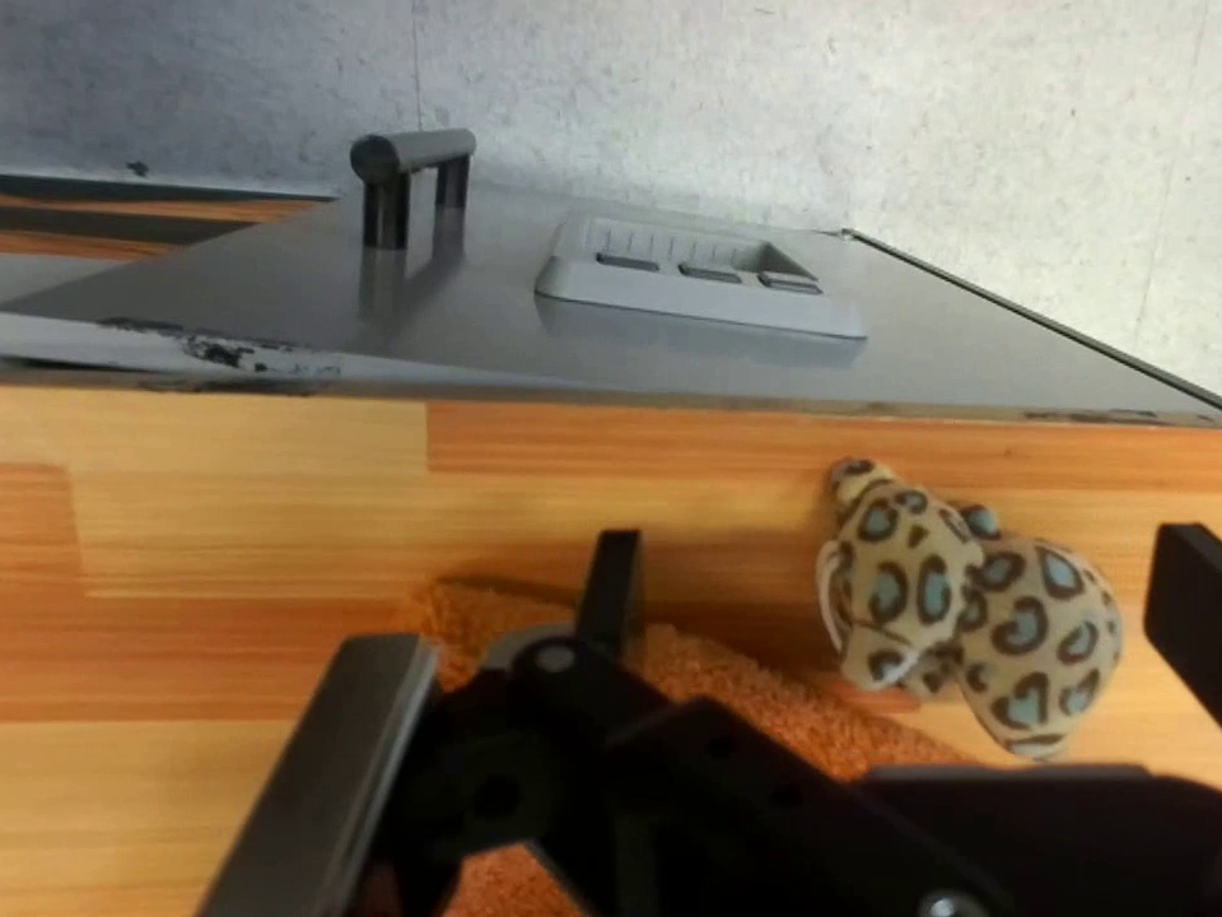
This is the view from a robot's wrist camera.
Jaw opening for the lumpy spotted tan plushy?
=> 4cm
Along the viewing direction, how far away is the lumpy spotted tan plushy?
=> 19cm
